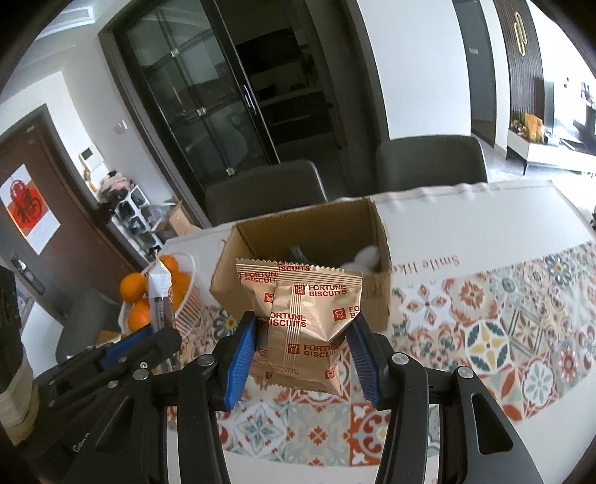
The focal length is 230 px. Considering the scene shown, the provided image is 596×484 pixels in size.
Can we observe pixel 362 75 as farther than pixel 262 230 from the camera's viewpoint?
Yes

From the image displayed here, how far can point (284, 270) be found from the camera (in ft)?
0.379

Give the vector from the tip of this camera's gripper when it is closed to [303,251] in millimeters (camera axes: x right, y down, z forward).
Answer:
(3, -45, 284)

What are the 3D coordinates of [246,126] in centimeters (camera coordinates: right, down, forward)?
(-35.3, -83.1, 127.5)

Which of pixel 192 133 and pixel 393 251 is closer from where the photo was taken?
pixel 393 251

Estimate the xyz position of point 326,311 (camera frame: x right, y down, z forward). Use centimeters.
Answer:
(1.2, 2.6, 10.6)

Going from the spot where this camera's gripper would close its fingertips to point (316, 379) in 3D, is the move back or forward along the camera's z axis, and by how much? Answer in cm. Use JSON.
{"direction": "back", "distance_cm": 2.3}

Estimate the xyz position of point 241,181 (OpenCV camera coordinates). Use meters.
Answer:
(-0.174, -0.216, 0.626)

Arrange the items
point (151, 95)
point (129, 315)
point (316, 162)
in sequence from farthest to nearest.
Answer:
point (316, 162) → point (151, 95) → point (129, 315)

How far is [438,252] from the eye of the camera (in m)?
0.397

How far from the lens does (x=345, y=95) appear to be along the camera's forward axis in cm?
118.6

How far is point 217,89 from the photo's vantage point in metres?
1.074

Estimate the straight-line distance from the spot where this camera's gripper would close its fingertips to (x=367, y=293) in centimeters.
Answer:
14.3

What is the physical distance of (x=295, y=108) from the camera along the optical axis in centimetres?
261.6

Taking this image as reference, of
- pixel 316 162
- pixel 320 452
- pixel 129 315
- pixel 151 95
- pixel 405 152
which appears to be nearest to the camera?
pixel 320 452

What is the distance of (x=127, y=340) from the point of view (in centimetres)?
12.0

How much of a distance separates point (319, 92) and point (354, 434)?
126.86 inches

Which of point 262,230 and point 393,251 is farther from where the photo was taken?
point 393,251

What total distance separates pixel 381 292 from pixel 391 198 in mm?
376

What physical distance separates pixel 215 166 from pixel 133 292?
4.293 ft

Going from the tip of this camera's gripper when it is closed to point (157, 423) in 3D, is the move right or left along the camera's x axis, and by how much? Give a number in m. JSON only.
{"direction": "left", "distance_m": 0.048}

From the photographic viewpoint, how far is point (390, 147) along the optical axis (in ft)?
1.816

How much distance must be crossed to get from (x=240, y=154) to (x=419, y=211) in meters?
1.315

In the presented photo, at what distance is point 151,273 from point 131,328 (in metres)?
0.351

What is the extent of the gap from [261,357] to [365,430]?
0.818ft

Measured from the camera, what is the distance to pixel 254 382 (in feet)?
1.095

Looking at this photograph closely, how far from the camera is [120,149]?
122.2 centimetres
